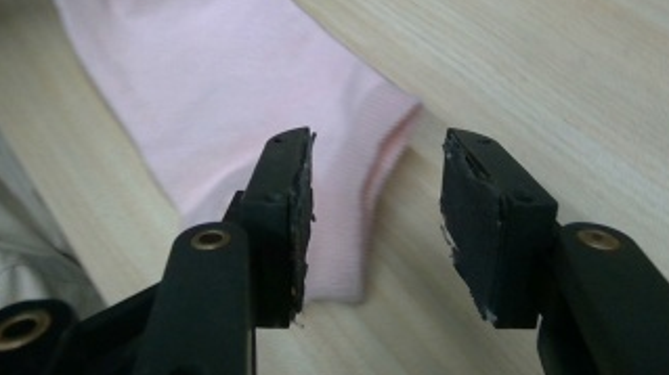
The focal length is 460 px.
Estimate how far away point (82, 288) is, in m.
0.22
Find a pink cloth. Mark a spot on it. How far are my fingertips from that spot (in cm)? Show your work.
Where the fingertips would meet: pixel (375, 164), depth ≈ 11.2 cm
Pink cloth: pixel (217, 70), depth ≈ 17.5 cm
Ahead = object depth - fingertip depth = 17.5 - 11.2 = 6.3 cm
Right of the fingertips ≈ -5.6 cm
Down from the fingertips ≈ -3.3 cm
Straight-line distance = √(ahead² + right² + down²) = √(6.3² + (-5.6)² + (-3.3)²) = 9.1 cm
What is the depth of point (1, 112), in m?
0.19
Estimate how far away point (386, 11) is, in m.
0.17
